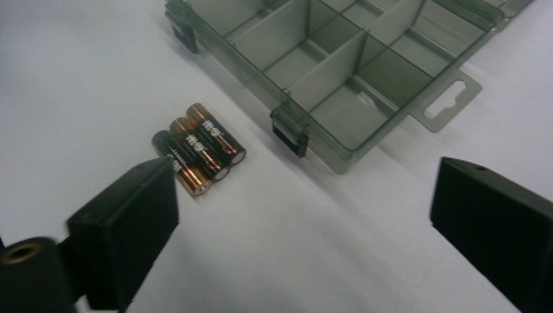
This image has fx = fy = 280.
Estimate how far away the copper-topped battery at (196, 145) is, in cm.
18.8
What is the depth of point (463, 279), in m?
0.151
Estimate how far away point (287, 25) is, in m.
0.191
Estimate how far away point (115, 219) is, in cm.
6.1
